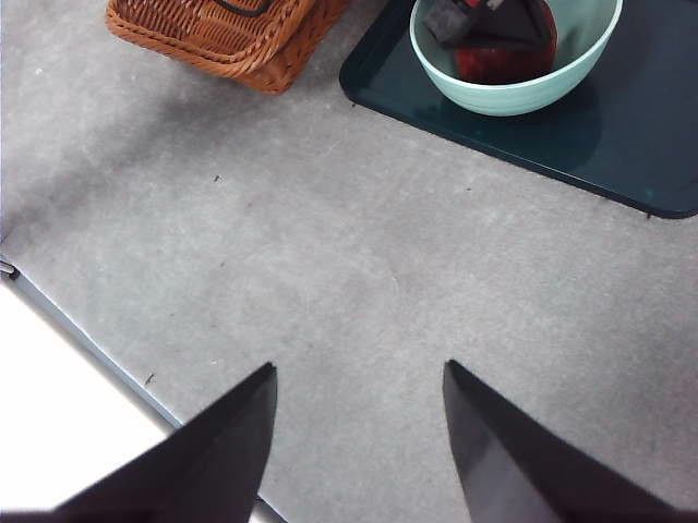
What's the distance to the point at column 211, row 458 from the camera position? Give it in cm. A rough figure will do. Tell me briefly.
8 cm or so.
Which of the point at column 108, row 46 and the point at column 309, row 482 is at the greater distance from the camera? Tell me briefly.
The point at column 108, row 46.
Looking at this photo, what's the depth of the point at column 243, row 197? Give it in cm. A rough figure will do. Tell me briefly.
37 cm.
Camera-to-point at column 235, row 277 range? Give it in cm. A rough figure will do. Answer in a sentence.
It's roughly 35 cm from the lens.
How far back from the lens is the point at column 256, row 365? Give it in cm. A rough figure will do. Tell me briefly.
About 32 cm from the camera.
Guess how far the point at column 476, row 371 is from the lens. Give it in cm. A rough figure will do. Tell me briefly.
Estimated at 28 cm.
